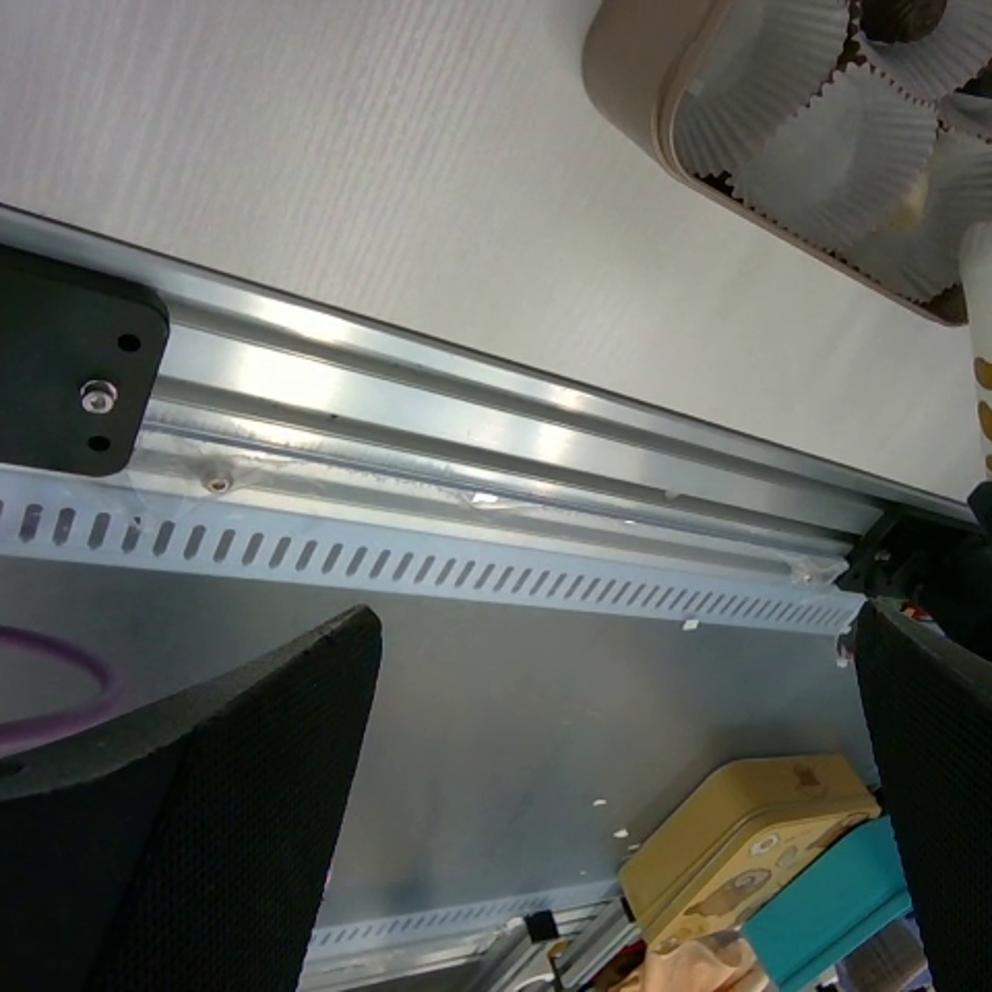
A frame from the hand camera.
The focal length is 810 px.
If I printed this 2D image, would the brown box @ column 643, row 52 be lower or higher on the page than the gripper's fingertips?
higher
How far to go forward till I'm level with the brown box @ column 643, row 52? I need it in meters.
0.160 m
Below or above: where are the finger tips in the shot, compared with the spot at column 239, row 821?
above
